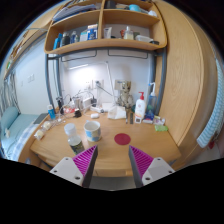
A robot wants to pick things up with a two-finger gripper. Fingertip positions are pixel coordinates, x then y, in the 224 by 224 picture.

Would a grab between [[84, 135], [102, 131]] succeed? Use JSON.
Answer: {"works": true}

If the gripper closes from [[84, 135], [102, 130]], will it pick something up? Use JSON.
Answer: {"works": true}

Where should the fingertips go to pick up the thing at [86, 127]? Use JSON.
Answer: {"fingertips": [[84, 131], [101, 128]]}

